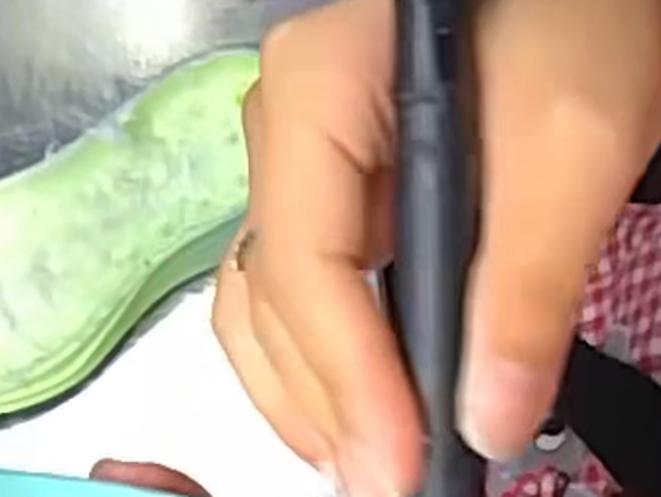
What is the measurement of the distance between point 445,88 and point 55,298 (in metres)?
0.340

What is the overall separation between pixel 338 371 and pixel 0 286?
0.346 metres

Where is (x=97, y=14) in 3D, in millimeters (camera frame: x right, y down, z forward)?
(-102, -102, 557)

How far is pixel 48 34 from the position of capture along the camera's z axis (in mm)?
559

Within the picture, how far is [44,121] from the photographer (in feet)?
1.800

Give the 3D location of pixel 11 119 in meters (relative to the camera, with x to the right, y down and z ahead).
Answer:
(-0.138, -0.055, 0.551)

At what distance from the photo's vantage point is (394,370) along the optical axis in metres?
0.189

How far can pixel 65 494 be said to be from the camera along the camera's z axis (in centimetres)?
22.1

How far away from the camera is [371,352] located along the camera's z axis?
0.618ft

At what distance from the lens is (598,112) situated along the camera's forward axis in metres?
0.193

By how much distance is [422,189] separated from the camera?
19.5 centimetres

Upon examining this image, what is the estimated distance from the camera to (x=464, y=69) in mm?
194

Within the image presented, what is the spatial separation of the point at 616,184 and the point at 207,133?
33.5cm

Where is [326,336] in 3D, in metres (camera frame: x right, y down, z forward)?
(-0.001, 0.014, 0.189)

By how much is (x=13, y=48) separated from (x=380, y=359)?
0.412m

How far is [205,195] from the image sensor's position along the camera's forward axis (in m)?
0.508

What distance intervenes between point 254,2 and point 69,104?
0.092 metres
